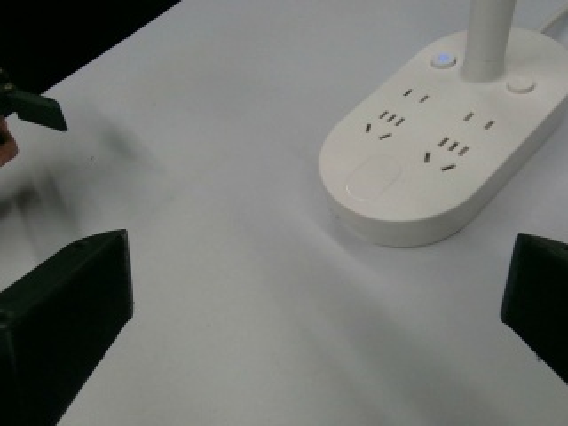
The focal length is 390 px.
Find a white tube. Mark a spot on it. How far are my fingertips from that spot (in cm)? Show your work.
Where the fingertips would meet: pixel (306, 235), depth ≈ 11.2 cm
White tube: pixel (489, 47), depth ≈ 21.9 cm
Ahead = object depth - fingertip depth = 21.9 - 11.2 = 10.7 cm
Right of the fingertips ≈ 11.3 cm
Down from the fingertips ≈ -10.1 cm
Straight-line distance = √(ahead² + right² + down²) = √(10.7² + 11.3² + (-10.1)²) = 18.6 cm
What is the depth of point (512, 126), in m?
0.214
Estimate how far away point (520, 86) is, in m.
0.225
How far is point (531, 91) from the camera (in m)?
0.224
